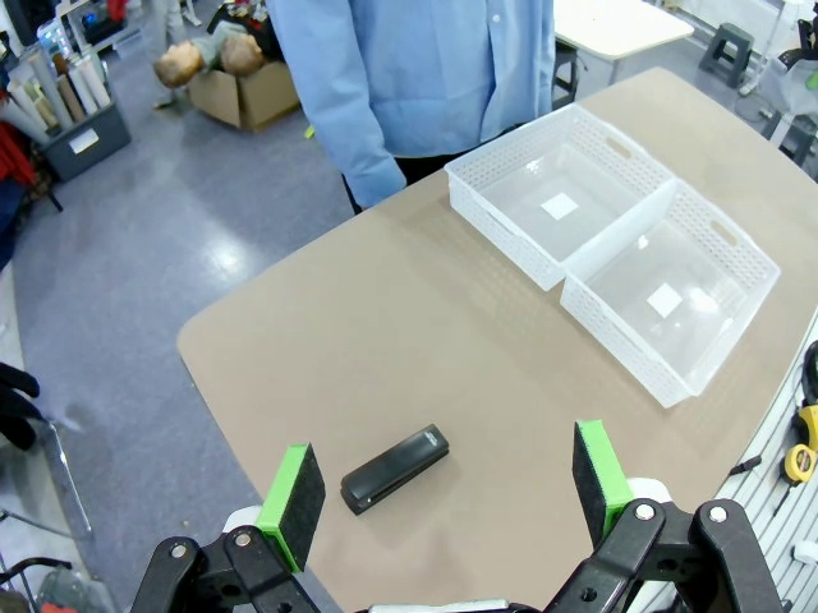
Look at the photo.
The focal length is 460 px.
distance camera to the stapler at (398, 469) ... 434 millimeters
